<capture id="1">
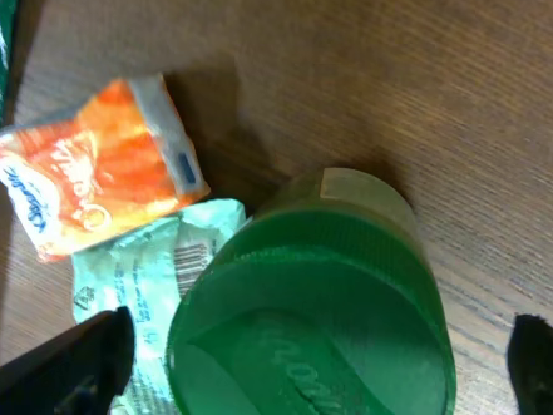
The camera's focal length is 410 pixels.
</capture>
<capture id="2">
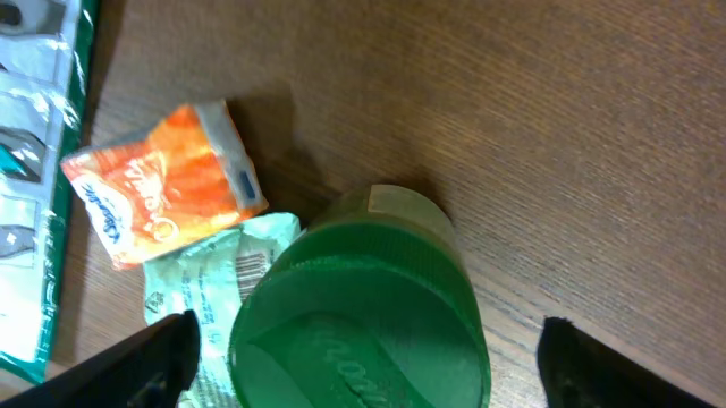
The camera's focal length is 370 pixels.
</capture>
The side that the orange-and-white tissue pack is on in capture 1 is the left.
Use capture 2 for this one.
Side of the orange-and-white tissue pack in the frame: left.
